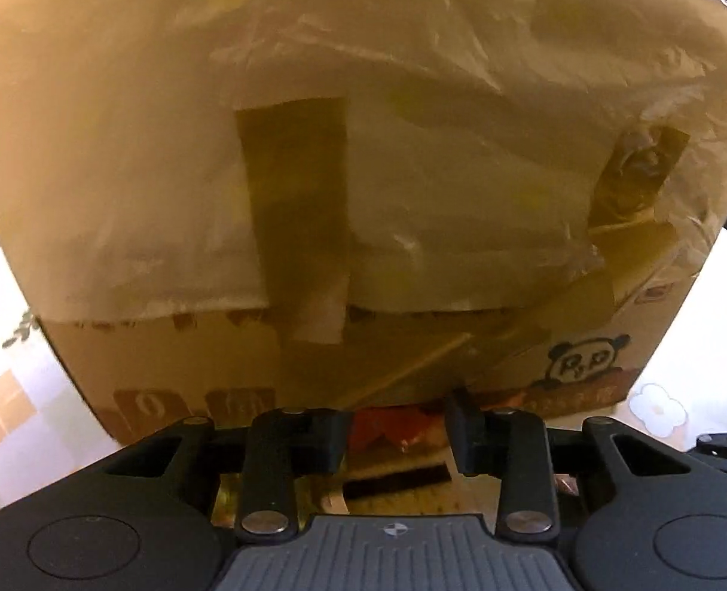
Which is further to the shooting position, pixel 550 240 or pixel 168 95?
pixel 550 240

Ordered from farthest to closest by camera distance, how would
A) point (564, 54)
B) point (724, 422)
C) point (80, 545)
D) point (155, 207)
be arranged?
point (724, 422) → point (155, 207) → point (564, 54) → point (80, 545)

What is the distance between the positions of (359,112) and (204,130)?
0.04 m

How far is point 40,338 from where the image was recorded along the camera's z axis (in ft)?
0.88

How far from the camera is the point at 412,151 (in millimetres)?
118

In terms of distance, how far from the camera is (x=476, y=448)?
0.10m

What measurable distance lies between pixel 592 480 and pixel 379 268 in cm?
8.9

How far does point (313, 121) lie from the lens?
110 mm

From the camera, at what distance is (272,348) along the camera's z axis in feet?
0.54

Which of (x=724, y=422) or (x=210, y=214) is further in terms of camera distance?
(x=724, y=422)

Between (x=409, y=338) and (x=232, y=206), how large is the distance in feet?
0.26

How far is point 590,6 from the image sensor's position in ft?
0.30

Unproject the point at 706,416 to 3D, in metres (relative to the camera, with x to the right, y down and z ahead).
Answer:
(0.221, 0.081, 0.220)

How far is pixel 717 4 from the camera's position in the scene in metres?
0.09

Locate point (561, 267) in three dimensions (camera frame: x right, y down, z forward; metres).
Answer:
(0.070, -0.010, 0.148)

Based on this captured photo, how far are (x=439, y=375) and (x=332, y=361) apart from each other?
4.5 cm

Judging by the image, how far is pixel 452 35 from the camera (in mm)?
97

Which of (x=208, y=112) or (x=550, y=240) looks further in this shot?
(x=550, y=240)

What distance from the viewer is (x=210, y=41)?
0.09 m

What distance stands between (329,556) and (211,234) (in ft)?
0.34

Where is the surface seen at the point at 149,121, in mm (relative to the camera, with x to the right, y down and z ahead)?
(-59, -46, 105)

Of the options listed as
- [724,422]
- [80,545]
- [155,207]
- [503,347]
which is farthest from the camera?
[724,422]

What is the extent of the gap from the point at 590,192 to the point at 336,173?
83 mm
